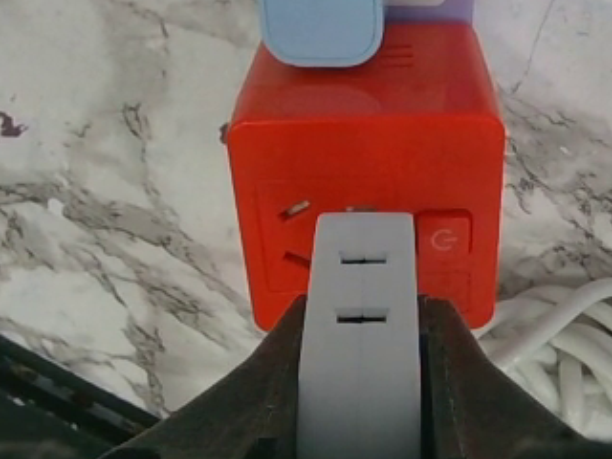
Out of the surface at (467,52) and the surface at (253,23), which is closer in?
surface at (467,52)

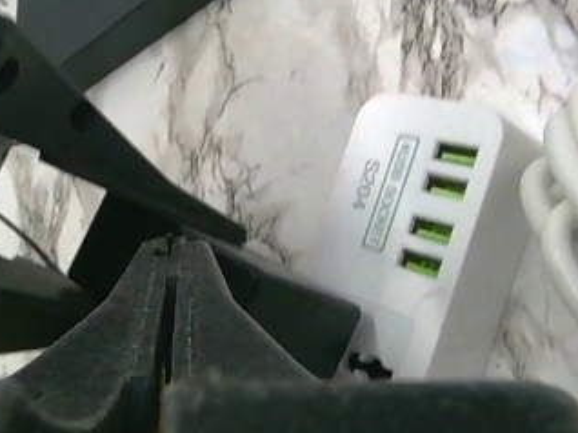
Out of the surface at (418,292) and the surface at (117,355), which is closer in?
surface at (117,355)

